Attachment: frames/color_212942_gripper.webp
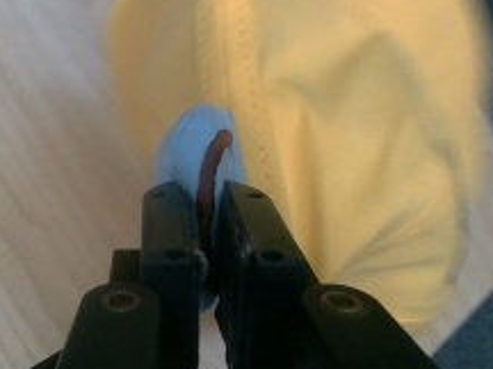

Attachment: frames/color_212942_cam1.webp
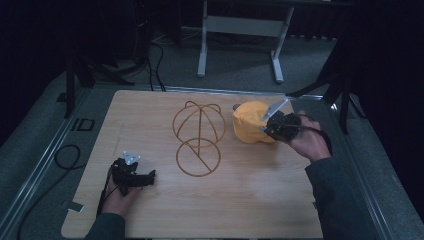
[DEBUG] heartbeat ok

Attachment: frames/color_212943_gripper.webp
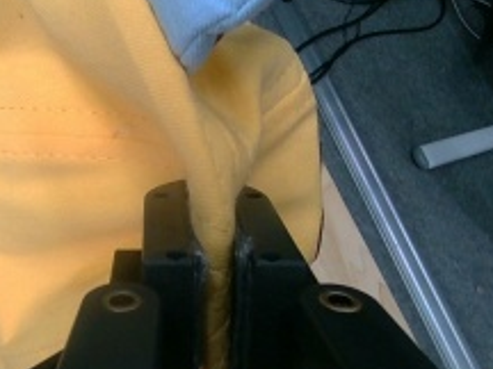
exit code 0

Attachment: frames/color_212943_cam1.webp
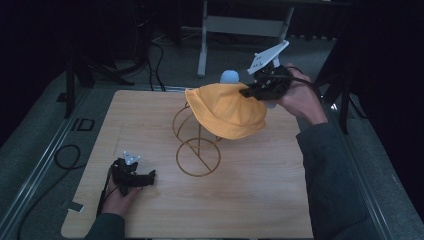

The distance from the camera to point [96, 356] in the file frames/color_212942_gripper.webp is 5.8 centimetres.
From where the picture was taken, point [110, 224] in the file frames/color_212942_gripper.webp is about 27.0 centimetres away.
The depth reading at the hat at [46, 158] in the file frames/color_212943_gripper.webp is 13.4 centimetres.
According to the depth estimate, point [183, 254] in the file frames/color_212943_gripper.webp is 8.0 centimetres from the camera.
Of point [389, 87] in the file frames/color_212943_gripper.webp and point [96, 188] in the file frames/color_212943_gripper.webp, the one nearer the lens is point [96, 188] in the file frames/color_212943_gripper.webp.
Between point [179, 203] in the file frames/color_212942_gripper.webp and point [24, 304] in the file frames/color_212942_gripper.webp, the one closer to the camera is point [179, 203] in the file frames/color_212942_gripper.webp.
